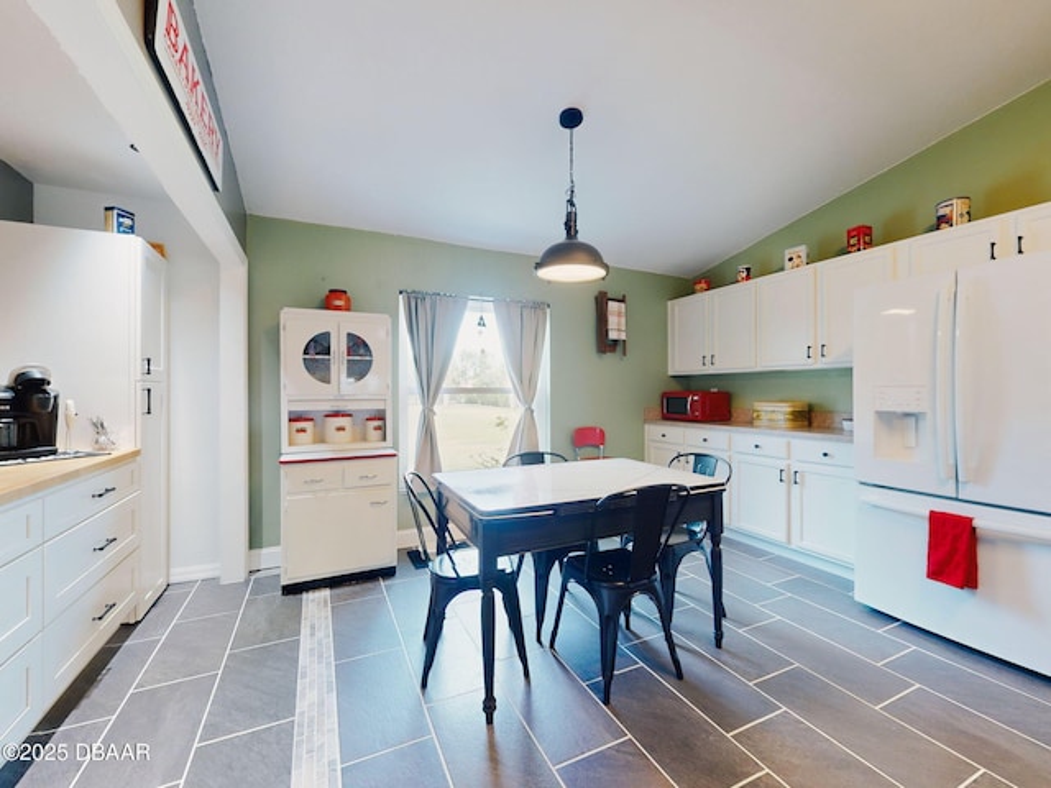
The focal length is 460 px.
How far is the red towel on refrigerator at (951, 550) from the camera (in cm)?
218.2
